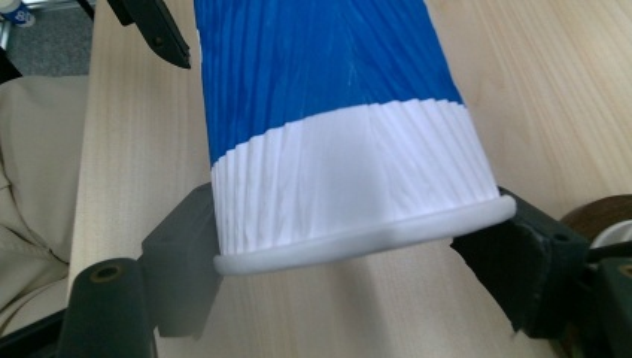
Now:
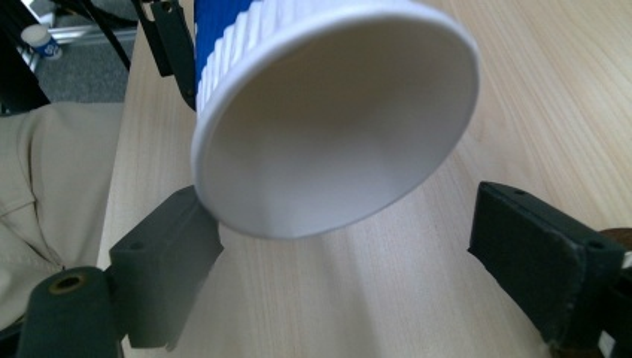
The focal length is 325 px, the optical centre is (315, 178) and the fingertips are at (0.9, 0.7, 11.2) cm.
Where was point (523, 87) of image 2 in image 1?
[525, 43]
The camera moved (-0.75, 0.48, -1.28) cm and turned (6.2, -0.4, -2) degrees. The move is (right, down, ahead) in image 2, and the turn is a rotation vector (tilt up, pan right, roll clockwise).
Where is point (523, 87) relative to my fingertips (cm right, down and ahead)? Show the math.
Same point in image 1: (525, 43)
Lens distortion: small
Corrected for the turn = (525, 43) rotated by (-6.2, 0.4, 2) degrees = (524, 89)
Parallax in y = 89 − 87 = 2 px, too small to triangulate
Depth ≈ 23.8 cm
Right of the camera ≈ 15.4 cm
Down from the camera ≈ -6.7 cm
Offset = (right, down, depth) − fingertips = (15.4, -6.7, 23.8) − (0.9, 0.7, 11.2) = (14.5, -7.4, 12.6) cm
If I closed now, would that point be between the fingertips? no
